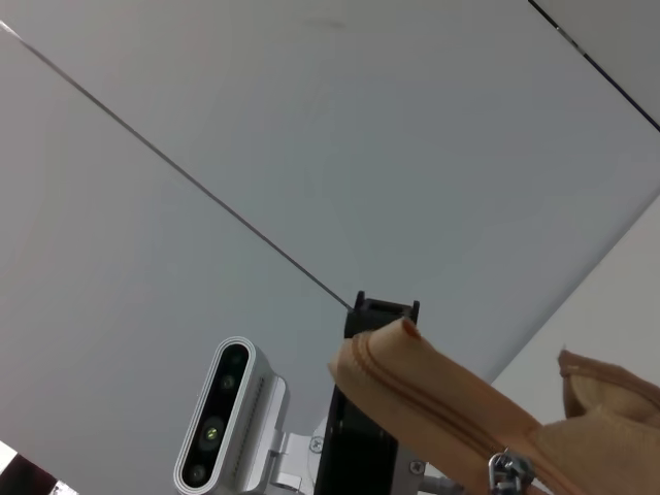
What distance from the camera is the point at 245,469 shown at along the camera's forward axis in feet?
0.93

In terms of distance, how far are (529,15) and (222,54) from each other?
0.35 m

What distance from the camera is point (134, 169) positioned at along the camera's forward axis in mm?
698

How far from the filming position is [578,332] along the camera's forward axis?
68.0cm

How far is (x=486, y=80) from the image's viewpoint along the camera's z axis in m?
0.72

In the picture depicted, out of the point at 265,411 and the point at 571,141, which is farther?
the point at 571,141

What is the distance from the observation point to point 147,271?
2.340 feet

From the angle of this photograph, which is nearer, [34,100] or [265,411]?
[265,411]

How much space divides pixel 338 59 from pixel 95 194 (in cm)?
31.0

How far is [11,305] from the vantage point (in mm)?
705

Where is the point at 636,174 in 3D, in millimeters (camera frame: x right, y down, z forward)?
(356, -88, 749)

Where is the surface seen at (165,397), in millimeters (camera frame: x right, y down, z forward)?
(-200, 174, 734)

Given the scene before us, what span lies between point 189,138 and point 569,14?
446 mm

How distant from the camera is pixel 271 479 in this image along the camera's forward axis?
0.939 ft

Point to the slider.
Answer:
[505, 473]

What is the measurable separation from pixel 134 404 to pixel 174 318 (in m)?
0.11

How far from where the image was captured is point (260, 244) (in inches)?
28.37

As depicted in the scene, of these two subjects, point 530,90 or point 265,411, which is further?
point 530,90
